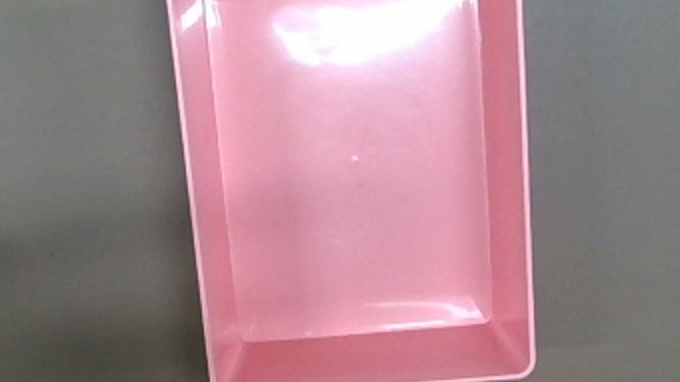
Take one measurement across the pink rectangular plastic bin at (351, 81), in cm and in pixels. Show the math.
Physical size ≈ 24.9 cm
Opposite edges: (188, 180), (525, 151)
Size in pixels = √((525 - 188)² + (180 - 151)²) = 338 px
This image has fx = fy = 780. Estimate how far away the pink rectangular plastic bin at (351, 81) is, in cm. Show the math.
Distance = focal length × physical size / size in pixels = 780 × 24.9 / 338 = 57.5 cm
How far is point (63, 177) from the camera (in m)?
0.645
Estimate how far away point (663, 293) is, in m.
0.659
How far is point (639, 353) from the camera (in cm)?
66.9
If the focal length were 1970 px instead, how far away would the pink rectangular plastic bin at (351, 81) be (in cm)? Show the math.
Distance = focal length × physical size / size in pixels = 1970 × 24.9 / 338 = 145.1 cm
